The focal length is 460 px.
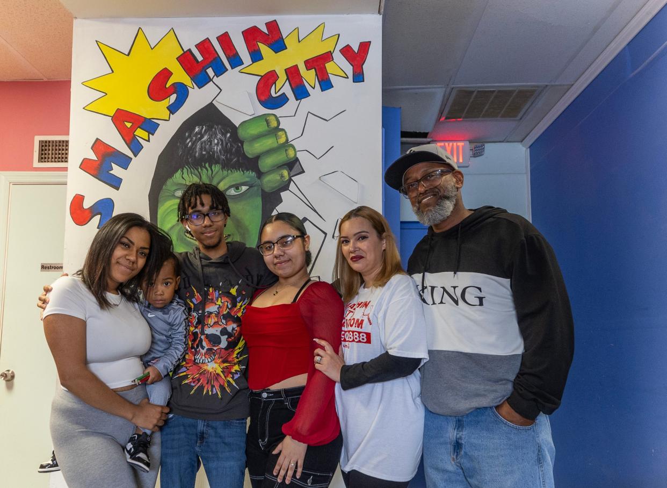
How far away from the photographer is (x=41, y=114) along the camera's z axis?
3693 mm

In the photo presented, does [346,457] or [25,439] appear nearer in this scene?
[346,457]

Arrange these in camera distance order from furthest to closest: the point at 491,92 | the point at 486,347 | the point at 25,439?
the point at 491,92 > the point at 25,439 > the point at 486,347

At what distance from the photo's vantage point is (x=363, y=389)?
1615 millimetres

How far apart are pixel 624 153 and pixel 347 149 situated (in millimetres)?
1971

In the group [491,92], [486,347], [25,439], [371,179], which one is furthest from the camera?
[491,92]

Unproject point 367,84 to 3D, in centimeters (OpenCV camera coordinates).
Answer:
(19, -87, 254)

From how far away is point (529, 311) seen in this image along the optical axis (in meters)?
1.56

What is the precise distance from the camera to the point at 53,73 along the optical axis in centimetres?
360

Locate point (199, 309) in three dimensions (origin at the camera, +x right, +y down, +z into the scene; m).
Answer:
(-0.56, 0.27, 1.94)

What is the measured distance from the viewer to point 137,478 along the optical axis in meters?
1.74

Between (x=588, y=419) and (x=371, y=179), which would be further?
(x=588, y=419)

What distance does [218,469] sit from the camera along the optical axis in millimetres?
1802

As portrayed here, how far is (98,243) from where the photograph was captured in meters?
1.80

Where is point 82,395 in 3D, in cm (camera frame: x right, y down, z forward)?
(-88, 53, 163)

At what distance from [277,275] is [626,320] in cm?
239

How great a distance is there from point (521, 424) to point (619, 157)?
2420 millimetres

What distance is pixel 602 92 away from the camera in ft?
11.4

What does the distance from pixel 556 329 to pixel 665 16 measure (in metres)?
2.37

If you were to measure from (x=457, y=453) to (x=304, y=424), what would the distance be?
0.54m

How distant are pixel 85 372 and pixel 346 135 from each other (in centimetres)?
166

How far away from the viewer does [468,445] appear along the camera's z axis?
1587 mm

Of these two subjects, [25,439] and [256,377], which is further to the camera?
[25,439]
